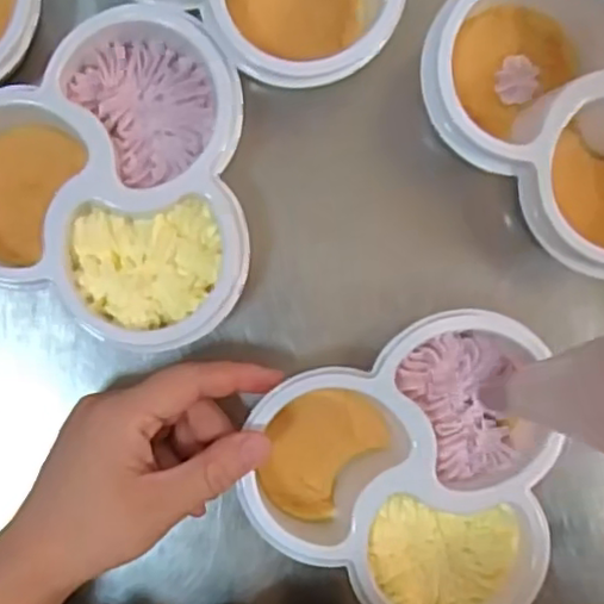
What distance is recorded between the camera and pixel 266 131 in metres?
0.367

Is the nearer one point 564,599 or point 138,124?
point 138,124

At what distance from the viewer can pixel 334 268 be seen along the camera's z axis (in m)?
0.376

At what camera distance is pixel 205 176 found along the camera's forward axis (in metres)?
0.329

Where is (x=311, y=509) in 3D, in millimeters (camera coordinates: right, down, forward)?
(4, 99, 354)

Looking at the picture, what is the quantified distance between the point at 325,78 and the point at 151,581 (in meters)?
0.252

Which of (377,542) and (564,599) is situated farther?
(564,599)

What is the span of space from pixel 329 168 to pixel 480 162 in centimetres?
7.0

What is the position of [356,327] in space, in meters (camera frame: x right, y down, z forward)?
(0.025, 0.013, 0.378)

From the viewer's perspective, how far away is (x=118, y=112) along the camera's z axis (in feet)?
1.094

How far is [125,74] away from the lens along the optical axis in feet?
1.098

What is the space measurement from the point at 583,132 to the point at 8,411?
0.996 ft

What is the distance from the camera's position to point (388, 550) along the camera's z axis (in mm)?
345

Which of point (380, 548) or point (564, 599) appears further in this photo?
point (564, 599)

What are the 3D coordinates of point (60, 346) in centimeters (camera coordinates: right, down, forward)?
(-12.5, 2.2, 37.1)

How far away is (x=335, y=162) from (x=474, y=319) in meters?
0.101

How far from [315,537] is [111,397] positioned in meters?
0.119

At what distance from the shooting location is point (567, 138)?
0.372 m

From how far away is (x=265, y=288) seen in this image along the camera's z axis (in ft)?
1.214

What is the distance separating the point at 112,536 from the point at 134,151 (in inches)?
6.60

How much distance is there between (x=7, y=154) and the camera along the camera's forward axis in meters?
0.336
